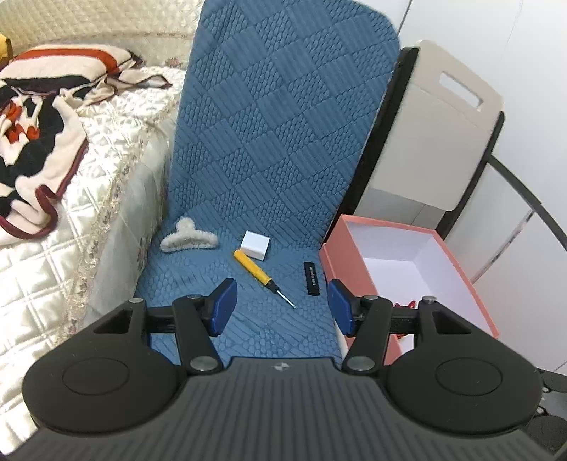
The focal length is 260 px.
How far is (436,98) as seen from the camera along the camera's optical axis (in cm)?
42.8

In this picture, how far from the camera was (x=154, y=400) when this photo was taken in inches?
1.71

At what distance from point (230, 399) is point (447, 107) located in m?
0.596

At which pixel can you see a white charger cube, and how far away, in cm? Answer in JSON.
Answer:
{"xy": [254, 246], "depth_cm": 53.0}

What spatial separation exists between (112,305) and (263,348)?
0.235 m

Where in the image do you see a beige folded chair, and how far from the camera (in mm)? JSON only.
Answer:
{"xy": [432, 141], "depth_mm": 484}

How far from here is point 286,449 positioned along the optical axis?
1.39 inches

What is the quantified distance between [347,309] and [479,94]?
60.6 cm

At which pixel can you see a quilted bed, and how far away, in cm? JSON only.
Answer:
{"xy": [69, 198], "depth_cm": 28.0}

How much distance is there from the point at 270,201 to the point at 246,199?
1.91 inches

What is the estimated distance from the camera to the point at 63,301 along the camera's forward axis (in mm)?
204

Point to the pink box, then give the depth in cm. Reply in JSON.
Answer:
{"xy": [358, 276], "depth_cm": 44.3}

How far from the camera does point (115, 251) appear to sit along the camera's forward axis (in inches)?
12.13

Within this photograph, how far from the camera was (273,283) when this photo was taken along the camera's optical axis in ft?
1.596

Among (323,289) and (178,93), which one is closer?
(323,289)

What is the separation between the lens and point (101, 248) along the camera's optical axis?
28.4cm

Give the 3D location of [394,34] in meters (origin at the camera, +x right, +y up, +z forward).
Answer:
(0.197, 0.338, 0.354)

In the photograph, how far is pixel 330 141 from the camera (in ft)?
1.566

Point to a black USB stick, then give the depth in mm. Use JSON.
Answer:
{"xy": [312, 278], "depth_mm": 533}

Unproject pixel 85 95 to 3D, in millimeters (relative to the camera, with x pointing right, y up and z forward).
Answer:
(-530, 344, 500)

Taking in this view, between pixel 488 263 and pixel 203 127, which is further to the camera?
pixel 488 263

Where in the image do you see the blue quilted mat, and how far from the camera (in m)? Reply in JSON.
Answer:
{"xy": [269, 198], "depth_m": 0.537}
